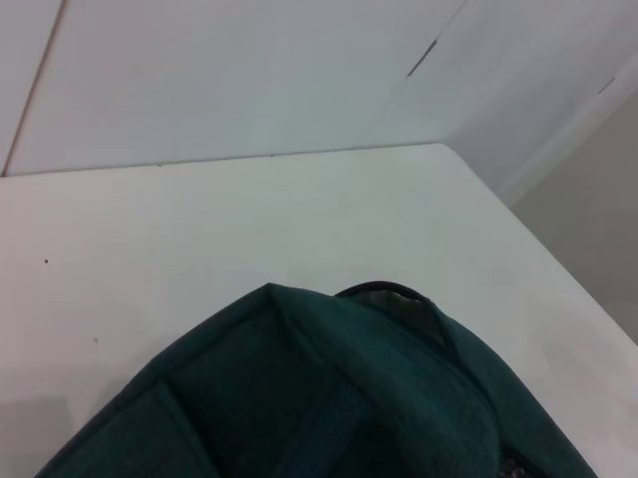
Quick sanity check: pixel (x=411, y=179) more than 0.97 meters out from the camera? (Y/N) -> N
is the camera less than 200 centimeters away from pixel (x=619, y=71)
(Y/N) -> Y
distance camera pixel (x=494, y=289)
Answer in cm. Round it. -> about 66 centimeters
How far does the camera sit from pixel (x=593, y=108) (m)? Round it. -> about 1.18 meters
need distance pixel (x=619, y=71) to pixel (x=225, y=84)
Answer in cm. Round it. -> about 89 centimeters
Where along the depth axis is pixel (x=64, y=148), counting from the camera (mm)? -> about 400 millimeters
